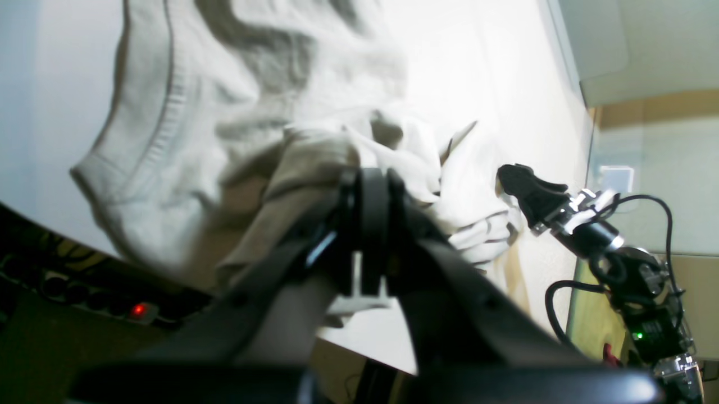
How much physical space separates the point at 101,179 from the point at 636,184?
1.080 meters

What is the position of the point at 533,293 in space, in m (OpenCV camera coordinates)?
(0.311, 0.164, 0.564)

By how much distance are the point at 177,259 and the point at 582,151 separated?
35.99 inches

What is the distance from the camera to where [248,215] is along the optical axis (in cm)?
19.5

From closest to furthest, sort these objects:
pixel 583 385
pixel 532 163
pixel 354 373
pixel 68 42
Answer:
pixel 583 385 < pixel 68 42 < pixel 532 163 < pixel 354 373

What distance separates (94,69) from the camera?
0.151 m

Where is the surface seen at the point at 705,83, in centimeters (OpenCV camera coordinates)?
(75.6, -27.1, 65.9)

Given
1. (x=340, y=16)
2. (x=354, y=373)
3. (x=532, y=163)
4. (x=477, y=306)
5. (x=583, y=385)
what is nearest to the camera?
(x=583, y=385)

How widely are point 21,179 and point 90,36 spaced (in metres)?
0.077

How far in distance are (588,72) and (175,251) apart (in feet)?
3.043

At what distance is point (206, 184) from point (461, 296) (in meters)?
0.170

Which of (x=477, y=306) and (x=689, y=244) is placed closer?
(x=477, y=306)

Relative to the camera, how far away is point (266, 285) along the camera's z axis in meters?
0.068

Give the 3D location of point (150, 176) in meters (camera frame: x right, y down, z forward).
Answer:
(-0.118, -0.016, 0.166)

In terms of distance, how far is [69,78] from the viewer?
14.5 cm

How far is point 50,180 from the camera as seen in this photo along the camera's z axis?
0.140 metres

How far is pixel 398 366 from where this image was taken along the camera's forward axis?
300mm

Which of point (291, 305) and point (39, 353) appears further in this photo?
point (39, 353)

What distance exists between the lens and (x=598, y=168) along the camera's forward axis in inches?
34.31

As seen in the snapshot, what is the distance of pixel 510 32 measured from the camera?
1.585ft

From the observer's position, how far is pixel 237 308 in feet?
0.202

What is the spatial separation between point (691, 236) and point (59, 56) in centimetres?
107.4

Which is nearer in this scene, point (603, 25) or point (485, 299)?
point (485, 299)
